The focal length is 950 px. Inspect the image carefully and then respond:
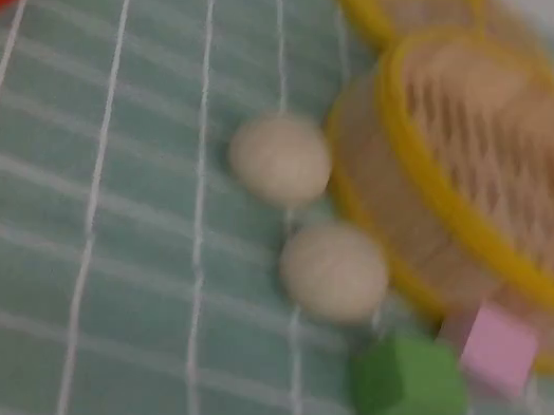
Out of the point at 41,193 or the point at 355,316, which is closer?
the point at 41,193

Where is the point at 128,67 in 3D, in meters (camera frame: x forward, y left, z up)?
(0.474, 0.072, 0.069)

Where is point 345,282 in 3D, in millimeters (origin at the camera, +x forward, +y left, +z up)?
(415, -30, -33)

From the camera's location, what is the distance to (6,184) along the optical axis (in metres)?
0.383

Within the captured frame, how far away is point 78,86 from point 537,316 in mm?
241

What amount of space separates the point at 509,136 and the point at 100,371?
350mm

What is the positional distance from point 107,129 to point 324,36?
0.217 metres

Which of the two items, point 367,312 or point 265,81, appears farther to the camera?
point 265,81

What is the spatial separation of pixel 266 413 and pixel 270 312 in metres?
0.053

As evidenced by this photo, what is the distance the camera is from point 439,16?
26.38 inches

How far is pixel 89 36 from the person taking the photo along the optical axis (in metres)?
0.473

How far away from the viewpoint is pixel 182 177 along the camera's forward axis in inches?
17.43

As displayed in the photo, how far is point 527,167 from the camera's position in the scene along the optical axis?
596mm

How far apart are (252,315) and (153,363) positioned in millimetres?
58

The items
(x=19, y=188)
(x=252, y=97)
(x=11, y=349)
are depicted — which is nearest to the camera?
(x=11, y=349)

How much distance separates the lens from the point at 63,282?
1.202 ft

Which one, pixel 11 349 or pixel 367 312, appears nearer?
pixel 11 349

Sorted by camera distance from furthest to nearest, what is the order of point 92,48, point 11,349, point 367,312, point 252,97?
point 252,97
point 92,48
point 367,312
point 11,349

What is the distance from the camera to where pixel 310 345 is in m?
0.416

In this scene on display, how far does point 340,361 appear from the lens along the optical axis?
1.377ft

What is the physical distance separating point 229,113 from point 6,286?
17.9 centimetres

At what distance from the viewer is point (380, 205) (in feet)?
1.542

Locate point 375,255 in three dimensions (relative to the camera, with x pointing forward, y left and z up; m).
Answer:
(0.424, -0.044, -0.021)
